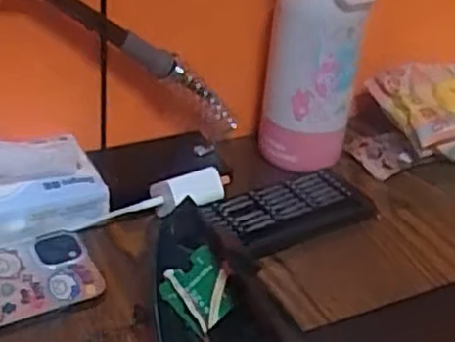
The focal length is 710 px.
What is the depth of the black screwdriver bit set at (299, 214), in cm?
54.1
